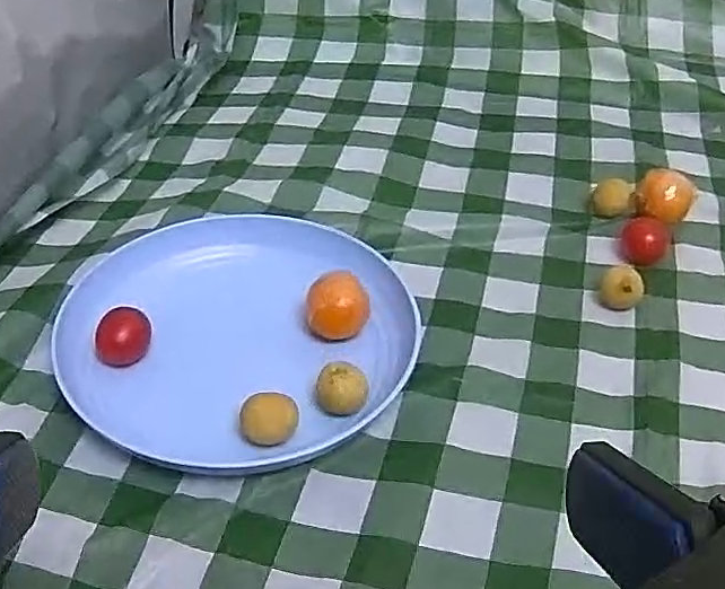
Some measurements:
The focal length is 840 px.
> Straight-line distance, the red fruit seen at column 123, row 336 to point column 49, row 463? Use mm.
The red fruit seen at column 123, row 336 and point column 49, row 463 sit about 80 mm from each other.
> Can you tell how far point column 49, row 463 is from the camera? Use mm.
Point column 49, row 463 appears at a camera distance of 398 mm.
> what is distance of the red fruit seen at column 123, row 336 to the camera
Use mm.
The image puts the red fruit seen at column 123, row 336 at a depth of 438 mm.
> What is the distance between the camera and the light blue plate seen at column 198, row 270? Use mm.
The depth at the light blue plate seen at column 198, row 270 is 501 mm.
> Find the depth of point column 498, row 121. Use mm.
The range from the camera to point column 498, row 121 is 652 mm.
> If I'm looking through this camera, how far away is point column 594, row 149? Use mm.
The range from the camera to point column 594, row 149 is 616 mm.
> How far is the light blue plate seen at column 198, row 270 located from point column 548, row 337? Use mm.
The direct distance between the light blue plate seen at column 198, row 270 and point column 548, row 337 works out to 210 mm.
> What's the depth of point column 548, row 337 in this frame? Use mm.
From the viewpoint of this photo, point column 548, row 337 is 474 mm away.
